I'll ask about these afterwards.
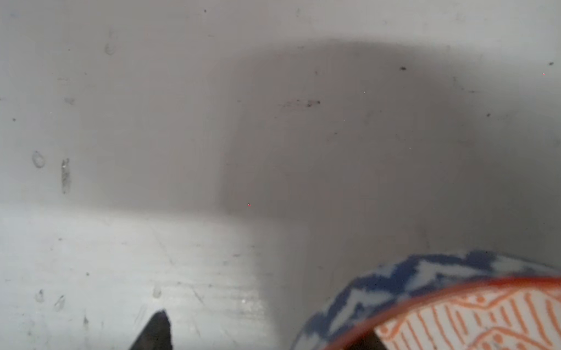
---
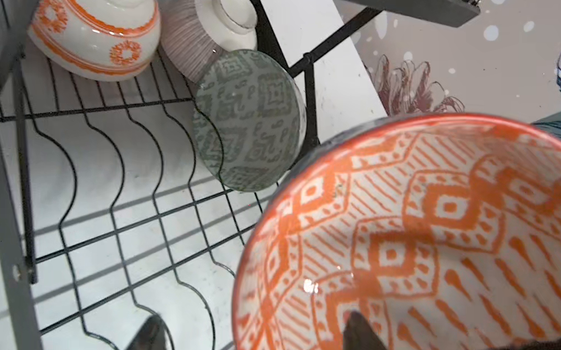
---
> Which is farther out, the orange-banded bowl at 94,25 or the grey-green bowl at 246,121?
grey-green bowl
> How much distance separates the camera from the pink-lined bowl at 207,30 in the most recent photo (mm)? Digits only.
325
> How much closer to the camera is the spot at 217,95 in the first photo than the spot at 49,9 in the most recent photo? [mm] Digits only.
122
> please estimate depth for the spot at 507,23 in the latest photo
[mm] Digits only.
609
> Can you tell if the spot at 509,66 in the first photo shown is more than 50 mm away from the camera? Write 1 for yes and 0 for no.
1
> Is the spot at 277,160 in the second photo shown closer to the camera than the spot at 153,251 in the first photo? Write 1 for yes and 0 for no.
0
